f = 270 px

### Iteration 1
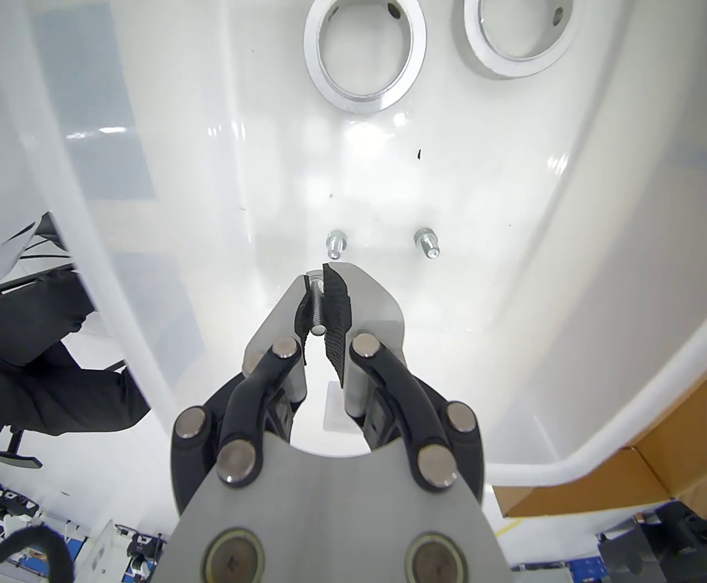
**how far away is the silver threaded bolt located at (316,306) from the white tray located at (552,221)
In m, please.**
They're about 0.145 m apart.


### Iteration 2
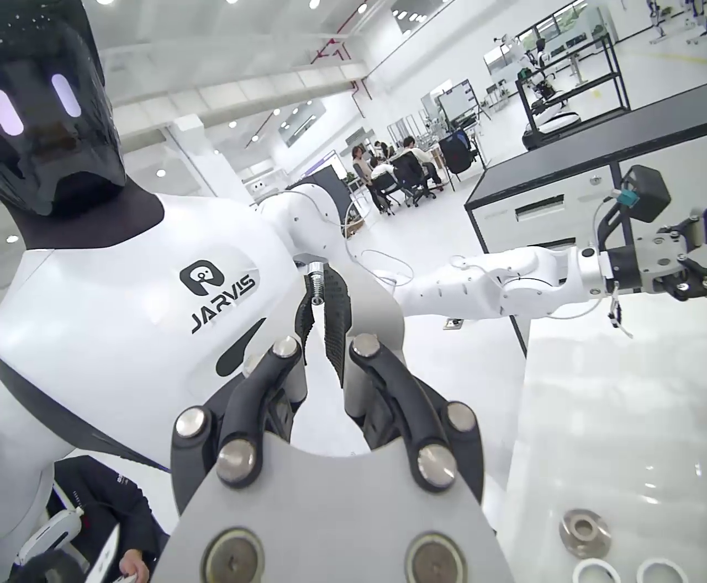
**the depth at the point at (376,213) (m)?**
The point at (376,213) sits about 5.127 m away.

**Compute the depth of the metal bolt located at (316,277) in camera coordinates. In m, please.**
Roughly 0.127 m.

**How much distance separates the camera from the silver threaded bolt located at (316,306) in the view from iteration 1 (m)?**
0.124 m.


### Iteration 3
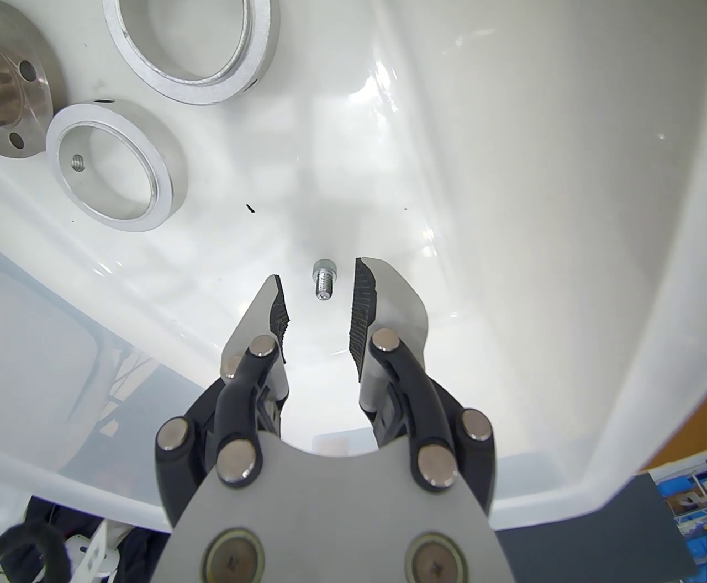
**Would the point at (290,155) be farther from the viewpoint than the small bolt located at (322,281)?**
No


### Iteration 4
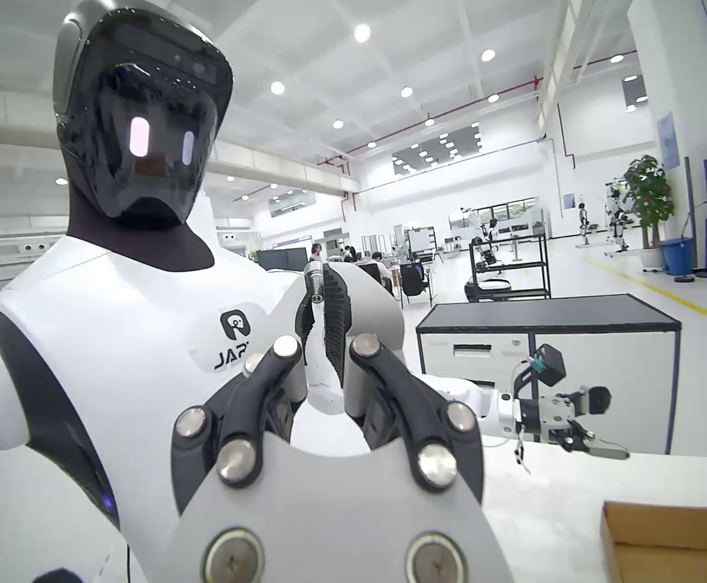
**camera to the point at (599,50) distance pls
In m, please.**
3.322 m or so.

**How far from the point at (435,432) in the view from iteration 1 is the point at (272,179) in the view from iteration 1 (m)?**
0.141 m

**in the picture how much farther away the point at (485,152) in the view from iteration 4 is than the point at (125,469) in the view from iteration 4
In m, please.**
Depth difference is 4.692 m.

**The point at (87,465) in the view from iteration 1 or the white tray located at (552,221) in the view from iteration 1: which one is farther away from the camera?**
The point at (87,465) in the view from iteration 1 is deeper.

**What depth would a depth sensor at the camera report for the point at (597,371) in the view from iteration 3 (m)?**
0.174 m or so.

